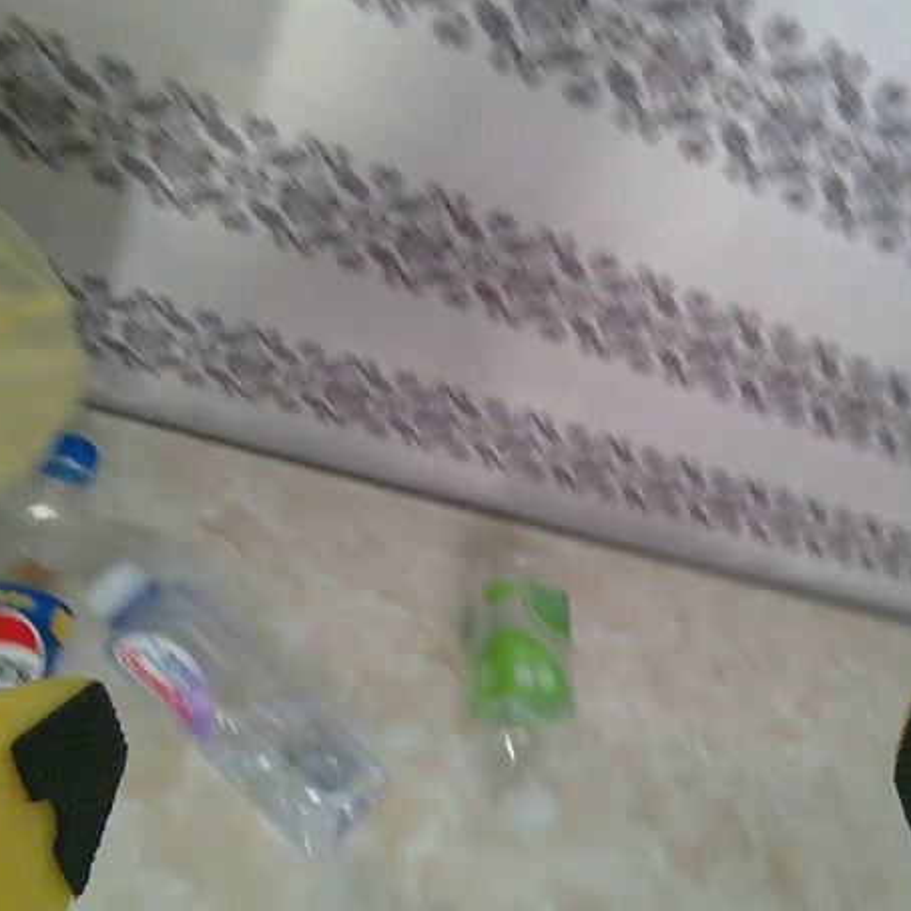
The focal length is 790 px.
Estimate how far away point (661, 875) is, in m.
0.492
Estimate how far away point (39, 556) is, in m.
0.432
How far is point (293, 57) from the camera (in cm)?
32.2
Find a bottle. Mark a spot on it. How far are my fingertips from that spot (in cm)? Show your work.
Where the fingertips would meet: at (507, 724), depth ≈ 9.4 cm
Bottle: at (287, 755), depth ≈ 43.3 cm
Forward = object depth − fingertip depth = 43.3 − 9.4 = 33.9 cm
Right of the fingertips ≈ -11.8 cm
Down from the fingertips ≈ 14.2 cm
Total distance = √(forward² + right² + down²) = √(33.9² + (-11.8)² + 14.2²) = 38.6 cm
